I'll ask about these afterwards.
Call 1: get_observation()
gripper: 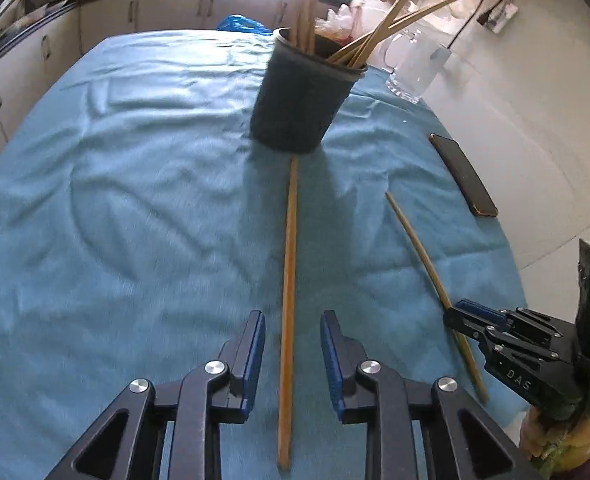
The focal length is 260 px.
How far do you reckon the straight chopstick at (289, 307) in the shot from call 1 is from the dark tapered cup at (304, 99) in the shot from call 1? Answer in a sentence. That's roughly 15.5 cm.
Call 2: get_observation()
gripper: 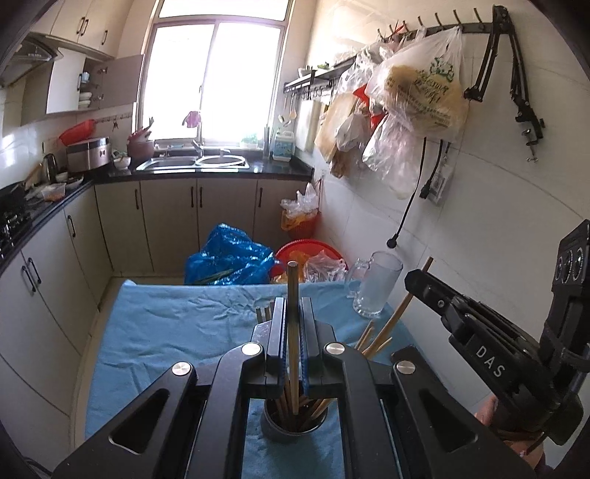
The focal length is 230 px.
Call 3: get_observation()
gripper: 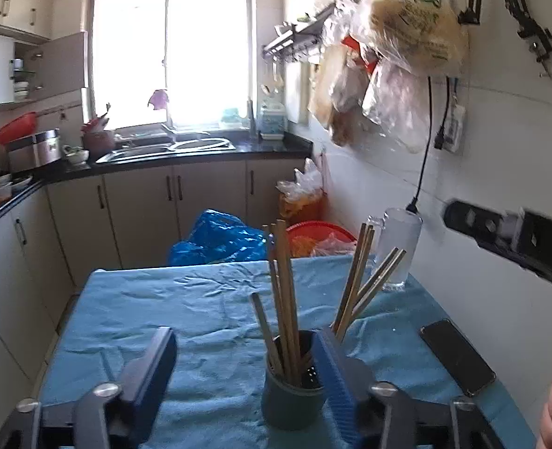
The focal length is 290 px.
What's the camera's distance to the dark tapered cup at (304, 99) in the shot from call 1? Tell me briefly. Roughly 18.0 cm from the viewpoint.
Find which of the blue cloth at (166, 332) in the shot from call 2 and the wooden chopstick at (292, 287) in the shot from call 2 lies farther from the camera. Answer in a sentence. The blue cloth is more distant.
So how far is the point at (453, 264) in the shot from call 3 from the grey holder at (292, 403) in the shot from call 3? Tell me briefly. Estimated: 57.1 cm.
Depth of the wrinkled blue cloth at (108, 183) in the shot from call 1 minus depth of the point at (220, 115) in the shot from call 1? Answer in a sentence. Depth difference is -7.1 cm.
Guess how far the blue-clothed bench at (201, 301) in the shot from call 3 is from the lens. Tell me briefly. 48.4 cm.
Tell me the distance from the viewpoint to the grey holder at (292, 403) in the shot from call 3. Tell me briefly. 24.7 cm from the camera.
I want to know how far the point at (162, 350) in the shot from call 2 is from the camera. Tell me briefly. About 34.9 cm from the camera.
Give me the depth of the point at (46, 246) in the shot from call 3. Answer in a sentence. That's 113.9 cm.
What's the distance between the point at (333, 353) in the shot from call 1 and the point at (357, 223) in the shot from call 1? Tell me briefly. Roughly 14.6 cm in a straight line.
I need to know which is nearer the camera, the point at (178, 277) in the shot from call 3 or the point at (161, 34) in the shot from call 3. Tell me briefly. the point at (178, 277) in the shot from call 3
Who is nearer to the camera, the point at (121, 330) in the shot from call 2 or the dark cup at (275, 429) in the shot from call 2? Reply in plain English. Going with the dark cup at (275, 429) in the shot from call 2.
